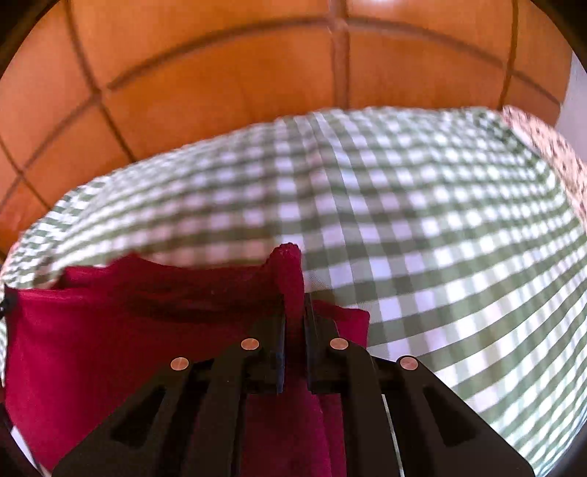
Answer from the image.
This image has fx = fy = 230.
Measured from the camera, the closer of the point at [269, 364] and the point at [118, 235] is the point at [269, 364].
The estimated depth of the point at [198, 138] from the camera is 32.2 cm.
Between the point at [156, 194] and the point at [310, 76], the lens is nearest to the point at [156, 194].
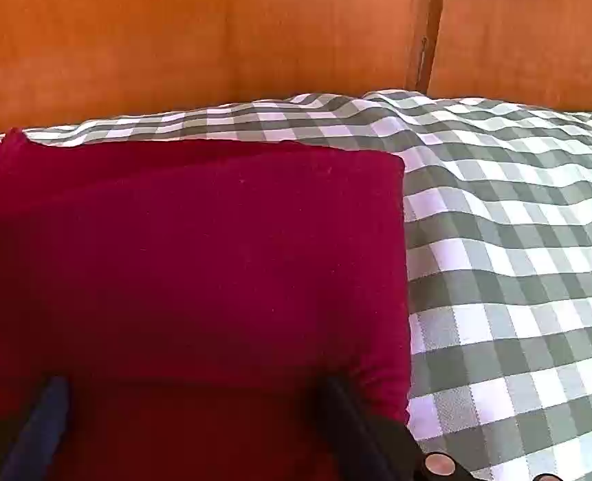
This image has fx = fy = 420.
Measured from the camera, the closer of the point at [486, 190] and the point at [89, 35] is the point at [486, 190].
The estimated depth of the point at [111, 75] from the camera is 27.2 cm.
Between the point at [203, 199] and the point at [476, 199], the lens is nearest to the point at [203, 199].
